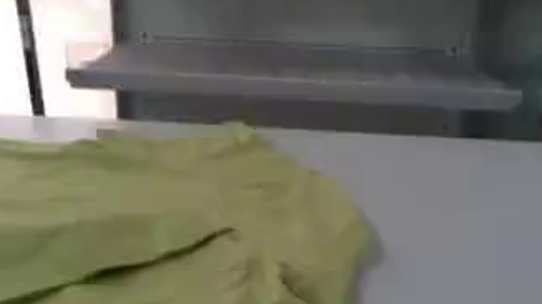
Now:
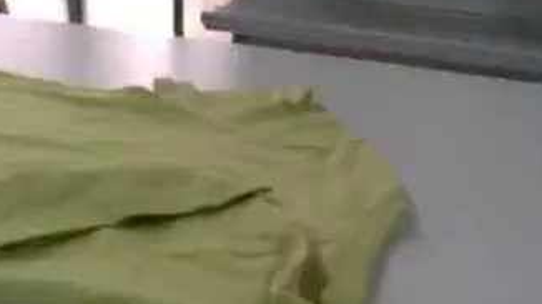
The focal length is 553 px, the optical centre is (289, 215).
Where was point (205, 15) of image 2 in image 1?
[72, 72]
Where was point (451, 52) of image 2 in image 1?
[346, 93]
